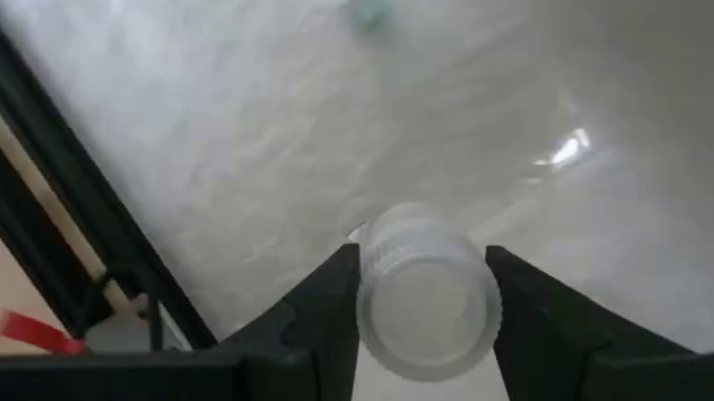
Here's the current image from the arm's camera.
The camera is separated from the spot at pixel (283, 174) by 0.26 m.
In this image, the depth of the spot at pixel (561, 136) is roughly 0.23 m.
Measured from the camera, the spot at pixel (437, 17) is 0.23 m away.
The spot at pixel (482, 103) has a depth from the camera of 0.23 m.
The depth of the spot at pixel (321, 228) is 0.27 m.
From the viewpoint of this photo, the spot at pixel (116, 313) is 0.28 m away.
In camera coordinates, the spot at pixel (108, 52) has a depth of 0.27 m.
